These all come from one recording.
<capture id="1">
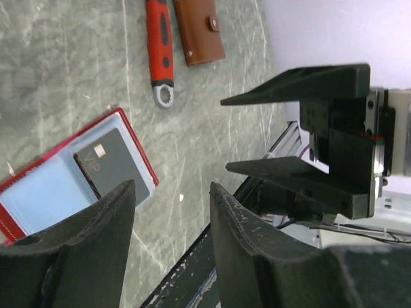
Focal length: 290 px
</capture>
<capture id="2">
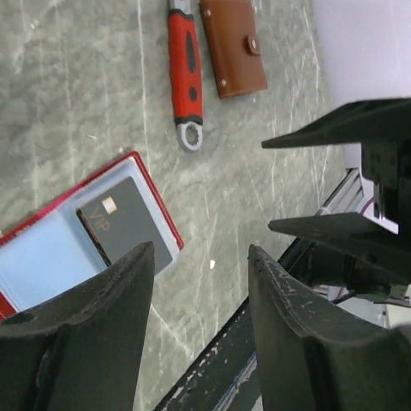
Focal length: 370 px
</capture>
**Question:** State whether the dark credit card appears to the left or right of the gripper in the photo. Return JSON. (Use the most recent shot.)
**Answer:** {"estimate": "left"}

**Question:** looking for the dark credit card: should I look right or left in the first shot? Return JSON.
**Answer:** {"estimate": "left"}

